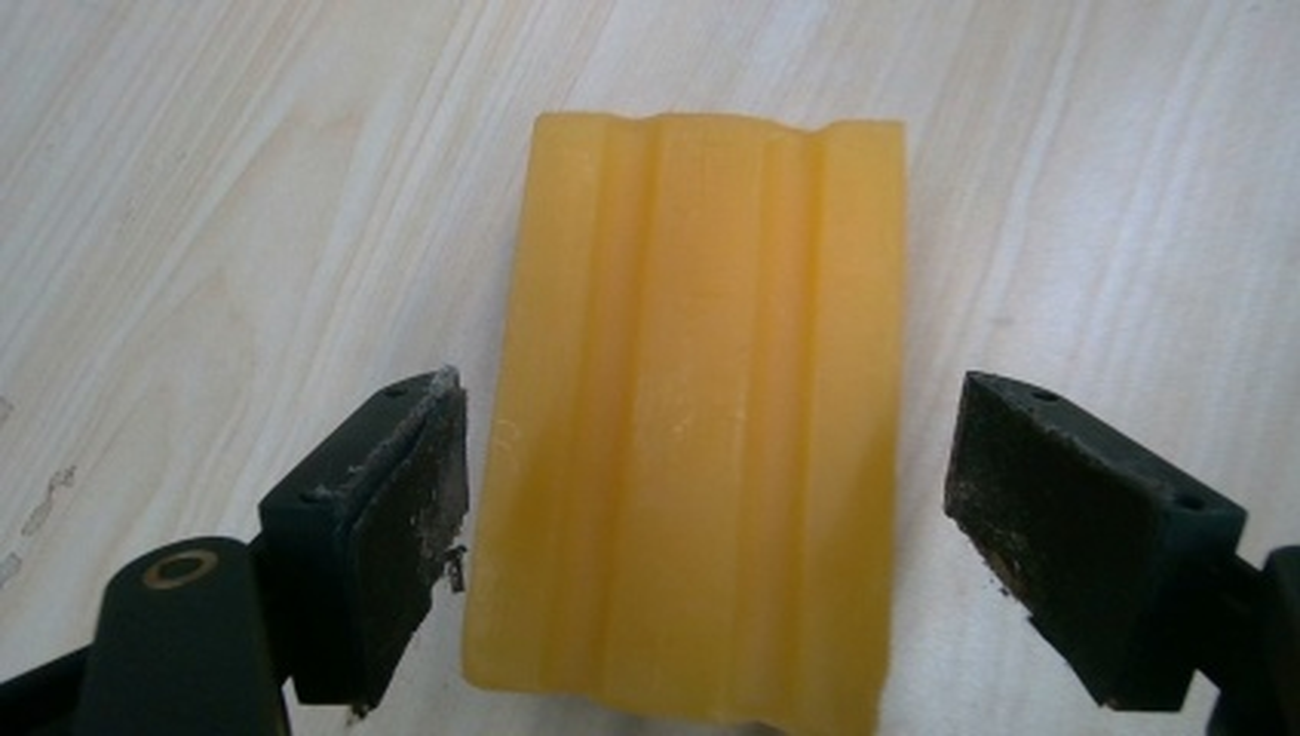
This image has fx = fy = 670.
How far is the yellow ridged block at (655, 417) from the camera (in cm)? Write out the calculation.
Real span ≈ 6.9 cm
Endpoints: (495, 408), (896, 431)
Span in the image = sqrt((896 - 495)^2 + (431 - 408)^2) = 402 px
Depth = focal length * real span / span in the image = 670 * 6.9 / 402 = 11.5 cm
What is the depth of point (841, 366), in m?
0.113
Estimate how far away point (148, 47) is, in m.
0.181
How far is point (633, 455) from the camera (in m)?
0.113
